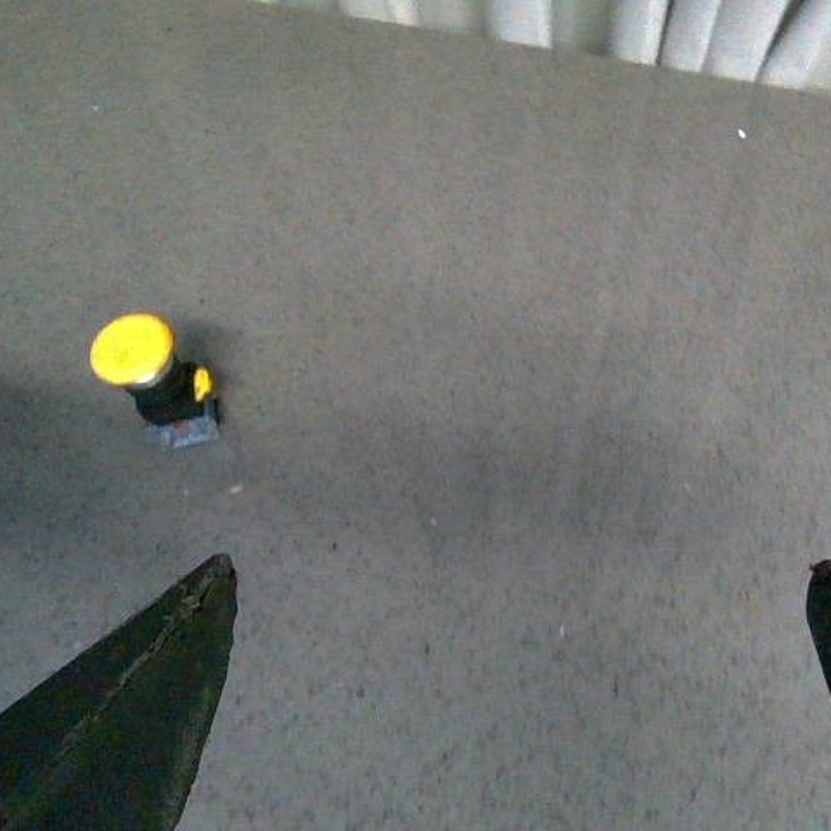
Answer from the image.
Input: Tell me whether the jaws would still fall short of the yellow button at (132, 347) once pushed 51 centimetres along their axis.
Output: No.
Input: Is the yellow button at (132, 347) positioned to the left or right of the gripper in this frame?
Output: Left.
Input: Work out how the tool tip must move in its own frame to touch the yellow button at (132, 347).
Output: Left: 15.7 centimetres, down: 5.4 centimetres, forward: 20.5 centimetres.
